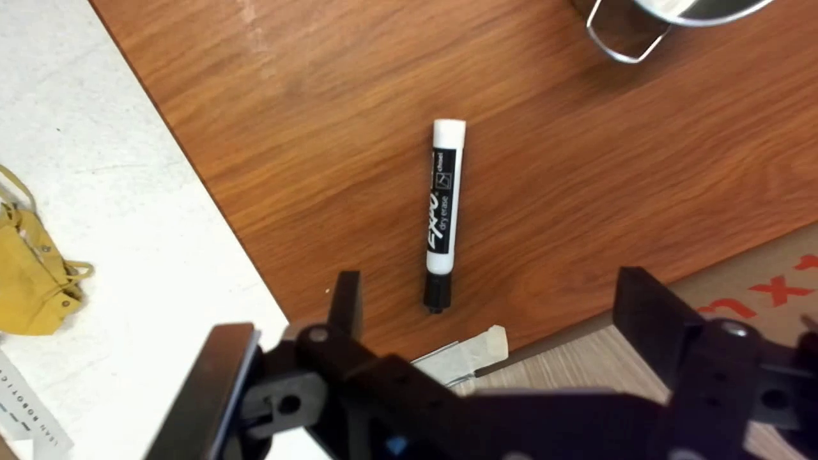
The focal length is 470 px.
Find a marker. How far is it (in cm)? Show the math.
Pixel: (450, 128)
Opposite edges: (436, 313), (450, 119)
Apparent span = sqrt((450 - 436)^2 + (313 - 119)^2) = 195 px
Real span ≈ 12.1 cm
Distance = focal length * real span / apparent span = 470 * 12.1 / 195 = 29.2 cm
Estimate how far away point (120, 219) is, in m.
1.049
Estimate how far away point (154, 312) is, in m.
1.109
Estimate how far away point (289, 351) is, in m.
0.117
